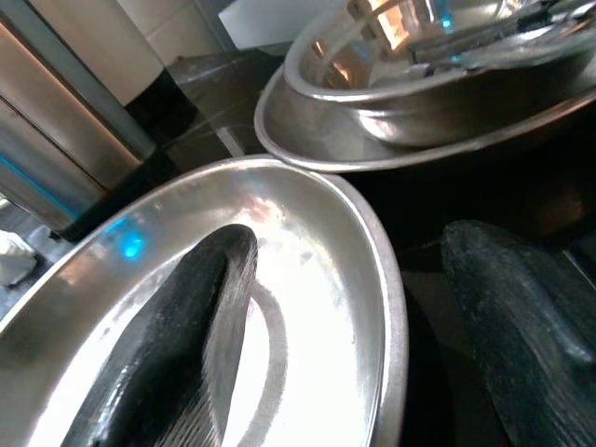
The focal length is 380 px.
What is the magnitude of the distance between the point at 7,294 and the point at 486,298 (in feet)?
1.010

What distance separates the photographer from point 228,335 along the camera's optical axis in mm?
73

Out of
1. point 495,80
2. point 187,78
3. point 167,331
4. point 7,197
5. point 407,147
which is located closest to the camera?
point 167,331

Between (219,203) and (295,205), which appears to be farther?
(219,203)

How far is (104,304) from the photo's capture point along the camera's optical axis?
0.191 meters

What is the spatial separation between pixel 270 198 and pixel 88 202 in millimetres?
186

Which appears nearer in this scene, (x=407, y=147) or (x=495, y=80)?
(x=495, y=80)

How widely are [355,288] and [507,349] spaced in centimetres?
6.5

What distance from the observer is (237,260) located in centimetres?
8.0

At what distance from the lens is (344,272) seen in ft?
0.451

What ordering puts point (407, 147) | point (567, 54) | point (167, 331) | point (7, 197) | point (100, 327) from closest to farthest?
1. point (167, 331)
2. point (567, 54)
3. point (407, 147)
4. point (100, 327)
5. point (7, 197)

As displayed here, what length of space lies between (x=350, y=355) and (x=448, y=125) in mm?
88

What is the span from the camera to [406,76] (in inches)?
7.29

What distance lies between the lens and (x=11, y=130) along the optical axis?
0.809 feet

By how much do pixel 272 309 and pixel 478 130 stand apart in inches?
4.02

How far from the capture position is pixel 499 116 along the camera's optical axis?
12.7cm

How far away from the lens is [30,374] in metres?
0.169

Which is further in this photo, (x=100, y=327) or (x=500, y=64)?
(x=100, y=327)

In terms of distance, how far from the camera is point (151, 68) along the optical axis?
387mm

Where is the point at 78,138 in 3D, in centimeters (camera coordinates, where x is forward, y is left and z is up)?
(26.8, 15.8, 5.5)

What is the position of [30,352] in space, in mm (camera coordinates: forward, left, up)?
(175, 127, -66)

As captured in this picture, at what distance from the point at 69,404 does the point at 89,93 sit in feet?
0.683

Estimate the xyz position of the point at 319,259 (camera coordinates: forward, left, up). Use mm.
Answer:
(152, -10, -18)
